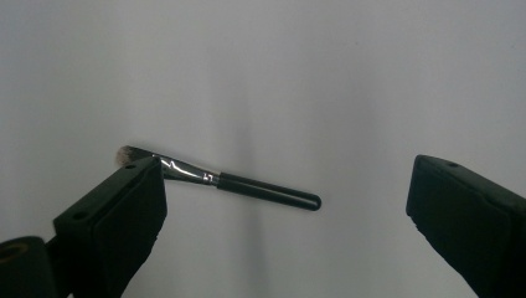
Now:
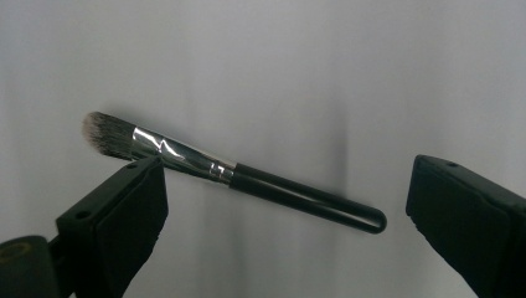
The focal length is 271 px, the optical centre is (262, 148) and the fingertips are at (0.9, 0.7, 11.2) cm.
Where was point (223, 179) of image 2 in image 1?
[213, 182]
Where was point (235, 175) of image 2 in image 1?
[220, 180]
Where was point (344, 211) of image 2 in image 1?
[291, 195]
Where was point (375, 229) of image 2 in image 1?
[314, 207]
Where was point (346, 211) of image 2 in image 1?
[293, 195]
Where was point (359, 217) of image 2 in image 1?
[302, 199]
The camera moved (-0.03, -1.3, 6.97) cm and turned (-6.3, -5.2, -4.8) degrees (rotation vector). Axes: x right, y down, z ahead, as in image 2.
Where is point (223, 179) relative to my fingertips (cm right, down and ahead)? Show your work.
In image 1: (213, 182)
Lens distortion: small
Without the rotation = (213, 182) rotated by (6.3, 5.2, 4.8) degrees = (237, 149)
Disparity in y = 149 - 179 = -30 px
Pixels from centre = 149 - 148 = 1 px
Depth = (focal length * move down - pixels from centre * move ahead) / disparity = (271 * (-1.3) - 1 * 6.97) / (-30) = (-352.3 - 6.97) / (-30) = -359.27 / (-30) = 12.0 cm
Right of the camera = (x - centre x) * depth / focal length = (223 - 262) * 12.0 / 271 = -1.7 cm
Down from the camera = (y - centre y) * depth / focal length = (179 - 148) * 12.0 / 271 = 1.4 cm
From the fingertips = (right, down, depth) - fingertips = (-1.7, 1.4, 12.0) - (0.9, 0.7, 11.2) = (-2.6, 0.7, 0.8) cm
Between the fingers? maybe
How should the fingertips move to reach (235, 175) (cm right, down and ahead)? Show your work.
In image 1: (220, 180)
Lens distortion: small
Without the rotation = (220, 180) rotated by (6.3, 5.2, 4.8) degrees = (244, 147)
Disparity in y = 147 - 175 = -28 px
Pixels from centre = 147 - 148 = -1 px
Depth = (focal length * move down - pixels from centre * move ahead) / disparity = (271 * (-1.3) - (-1) * 6.97) / (-28) = (-352.3 - (-6.97)) / (-28) = -345.33 / (-28) = 12.3 cm
Right of the camera = (x - centre x) * depth / focal length = (235 - 262) * 12.3 / 271 = -1.2 cm
Down from the camera = (y - centre y) * depth / focal length = (175 - 148) * 12.3 / 271 = 1.2 cm
From the fingertips = (right, down, depth) - fingertips = (-1.2, 1.2, 12.3) - (0.9, 0.7, 11.2) = (-2.1, 0.5, 1.1) cm
Between the fingers? maybe
